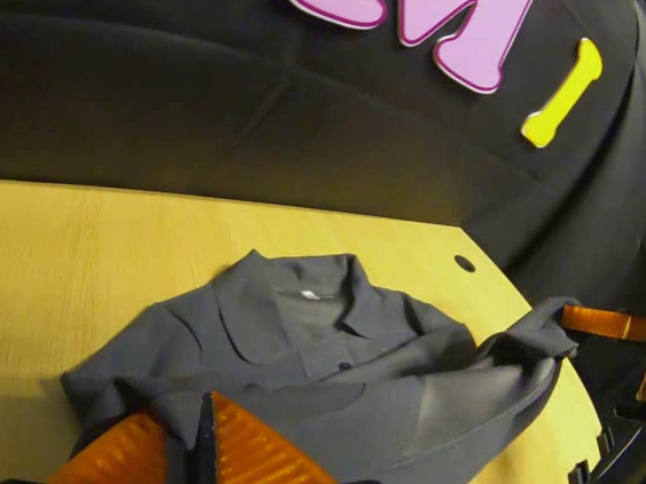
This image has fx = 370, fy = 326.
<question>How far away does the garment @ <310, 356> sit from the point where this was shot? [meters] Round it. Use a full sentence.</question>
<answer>Along the camera's viewing axis, the garment @ <310, 356> is 0.36 meters out.</answer>
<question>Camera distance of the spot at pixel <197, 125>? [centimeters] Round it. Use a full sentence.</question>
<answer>From the lens, the spot at pixel <197, 125> is about 38 centimeters away.</answer>
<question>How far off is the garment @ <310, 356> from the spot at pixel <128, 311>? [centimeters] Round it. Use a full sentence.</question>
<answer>Going straight from the spot at pixel <128, 311> to the garment @ <310, 356> covers 19 centimeters.</answer>
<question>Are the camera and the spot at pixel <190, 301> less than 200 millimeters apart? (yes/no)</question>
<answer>no</answer>
